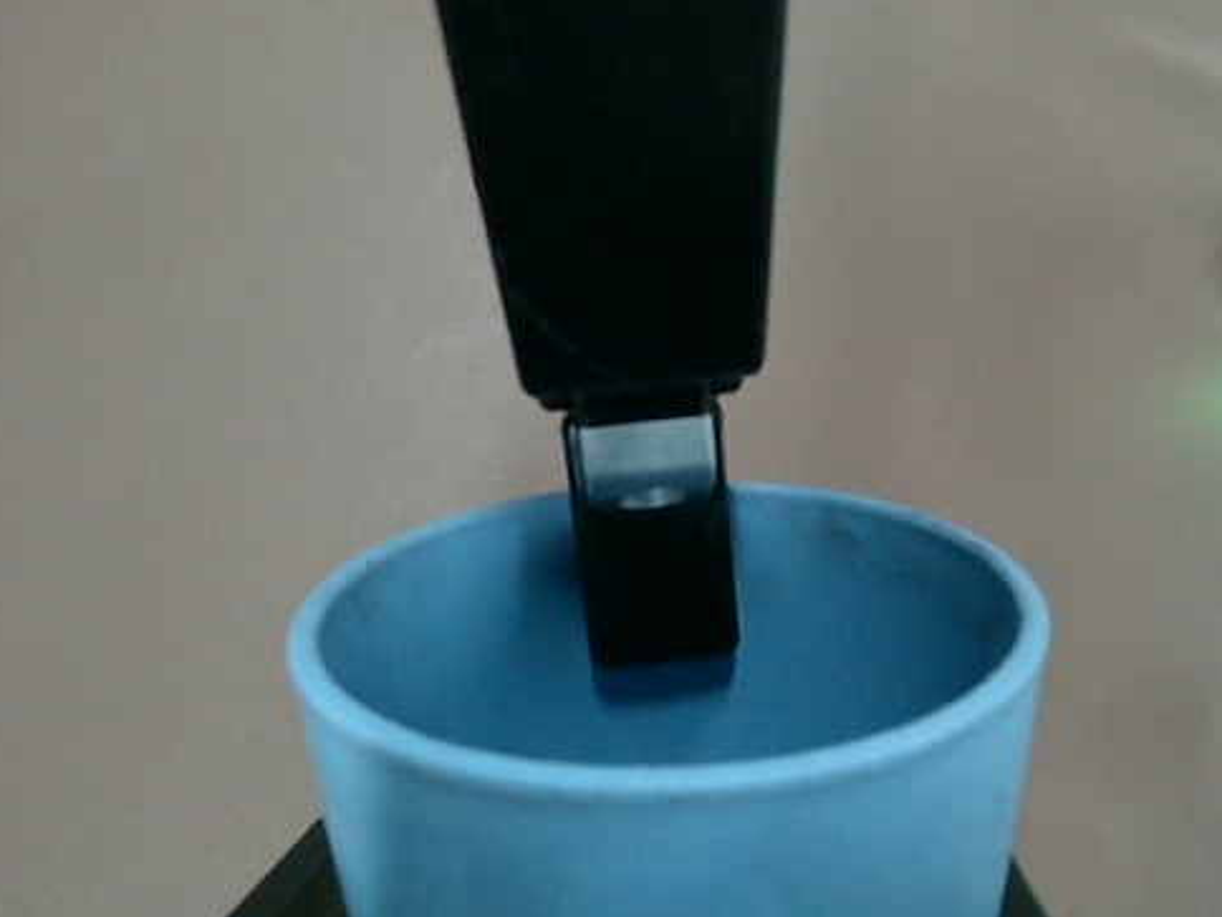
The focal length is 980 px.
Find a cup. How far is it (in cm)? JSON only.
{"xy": [677, 885], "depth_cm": 8.5}
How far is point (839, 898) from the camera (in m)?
0.090
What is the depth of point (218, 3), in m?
0.608
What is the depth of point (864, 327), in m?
0.641
